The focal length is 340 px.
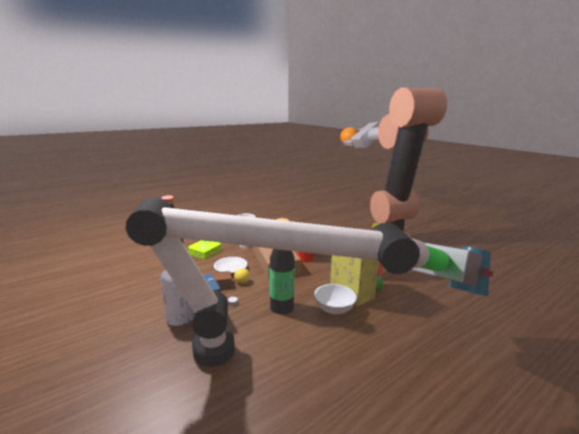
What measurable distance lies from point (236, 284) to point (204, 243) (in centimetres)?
25.2

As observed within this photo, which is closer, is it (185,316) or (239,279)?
(185,316)

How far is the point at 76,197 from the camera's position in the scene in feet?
5.566

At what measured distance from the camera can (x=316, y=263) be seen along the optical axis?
106.7 centimetres

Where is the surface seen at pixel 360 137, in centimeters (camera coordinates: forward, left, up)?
(123.4, -25.8, 28.8)

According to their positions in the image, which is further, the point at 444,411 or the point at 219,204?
the point at 219,204

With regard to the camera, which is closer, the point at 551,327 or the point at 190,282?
the point at 190,282

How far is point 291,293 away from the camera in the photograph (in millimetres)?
812

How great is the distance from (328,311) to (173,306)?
1.163ft

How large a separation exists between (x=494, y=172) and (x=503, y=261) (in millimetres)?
1536

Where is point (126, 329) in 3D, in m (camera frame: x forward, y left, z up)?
(0.762, 0.367, -0.253)

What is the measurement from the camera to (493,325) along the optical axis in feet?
2.584

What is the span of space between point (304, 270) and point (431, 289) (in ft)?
1.180

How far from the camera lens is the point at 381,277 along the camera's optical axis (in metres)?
0.978

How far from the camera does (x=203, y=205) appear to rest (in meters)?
1.597

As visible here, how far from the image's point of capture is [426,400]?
0.593m

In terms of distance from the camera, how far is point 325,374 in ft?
2.118

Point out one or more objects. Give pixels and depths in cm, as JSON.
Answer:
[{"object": "box", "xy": [204, 249], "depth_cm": 109.5}, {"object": "bottle", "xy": [281, 280], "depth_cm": 78.7}, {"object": "bowl", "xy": [230, 264], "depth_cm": 104.6}]
